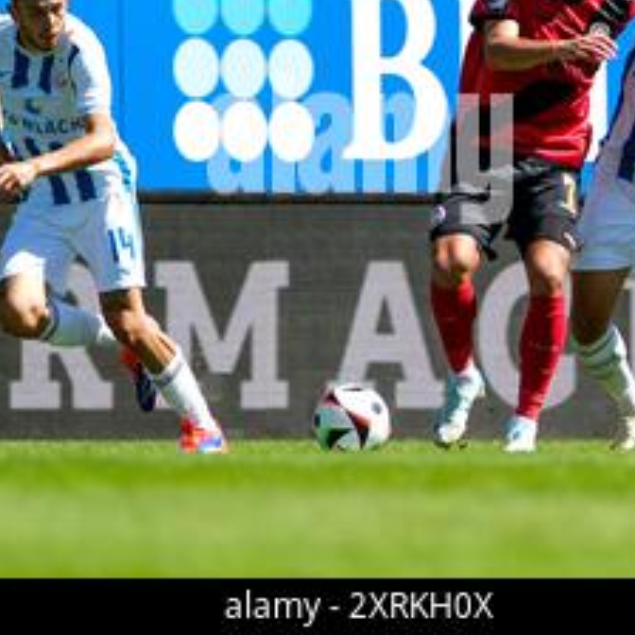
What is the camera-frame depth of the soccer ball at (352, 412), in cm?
1532.8
